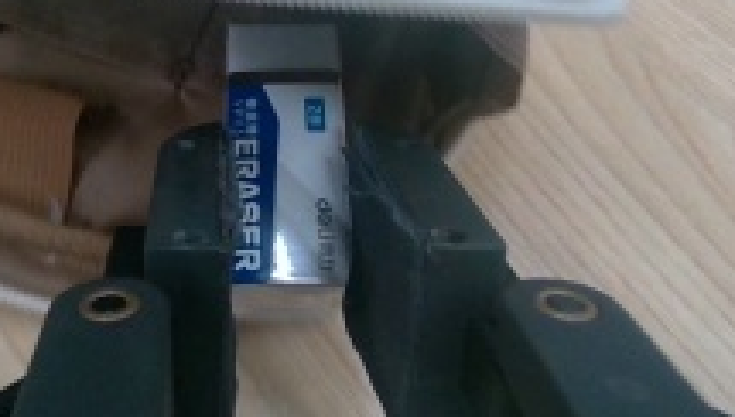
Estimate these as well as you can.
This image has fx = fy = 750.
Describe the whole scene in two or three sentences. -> A dark two-jawed gripper reaches in from the bottom of the photo, with a blue and white packaged eraser between its jaws. Behind it are brown, creased material with an orange-tan patch at the left and a pale object with a ridged edge at the top. The surface below has a light wood grain.
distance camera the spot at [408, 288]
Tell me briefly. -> Around 3.1in.
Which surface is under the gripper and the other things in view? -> A light wood-grain surface
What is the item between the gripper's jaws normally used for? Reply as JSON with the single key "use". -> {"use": "rubbing out pencil marks"}
